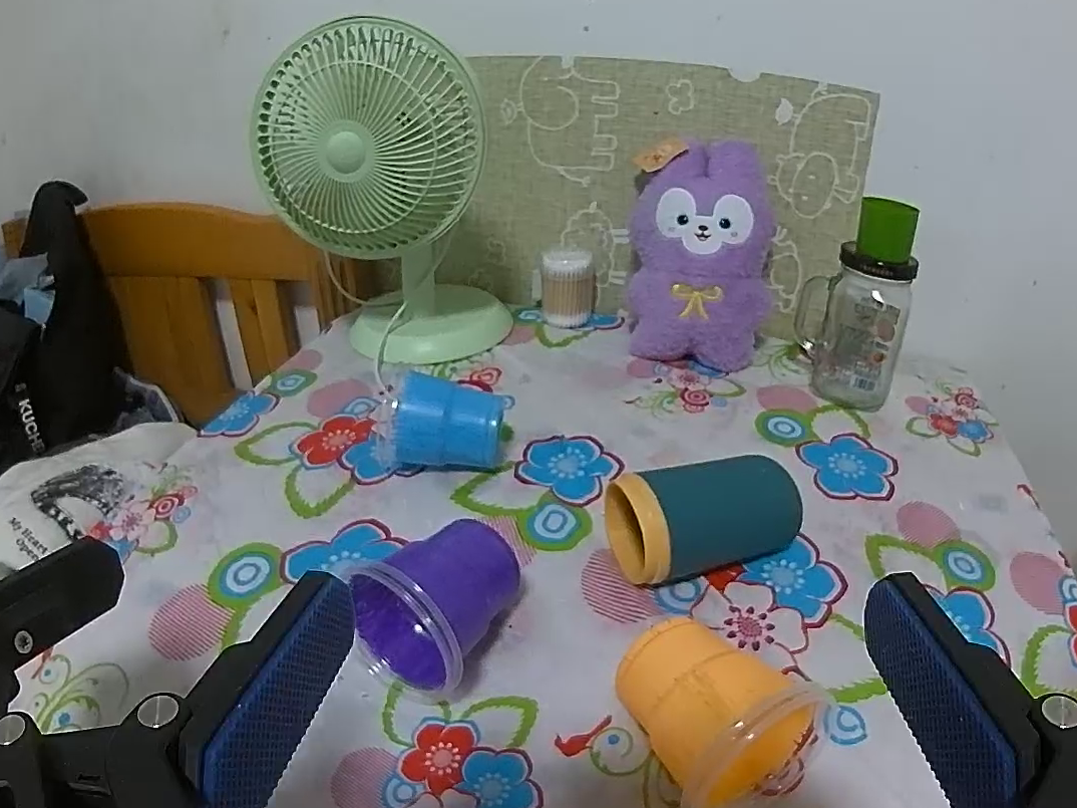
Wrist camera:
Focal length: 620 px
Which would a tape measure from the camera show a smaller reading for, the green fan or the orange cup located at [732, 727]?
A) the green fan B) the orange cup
B
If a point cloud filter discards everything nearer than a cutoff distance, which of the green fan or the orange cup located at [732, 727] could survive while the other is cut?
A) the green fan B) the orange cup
A
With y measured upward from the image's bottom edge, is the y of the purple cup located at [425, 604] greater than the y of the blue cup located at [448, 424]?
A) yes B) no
B
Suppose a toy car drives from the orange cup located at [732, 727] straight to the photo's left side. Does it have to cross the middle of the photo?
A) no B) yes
B
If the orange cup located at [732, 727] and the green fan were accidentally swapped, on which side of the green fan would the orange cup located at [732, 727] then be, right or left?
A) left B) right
A
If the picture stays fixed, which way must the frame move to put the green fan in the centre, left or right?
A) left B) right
A
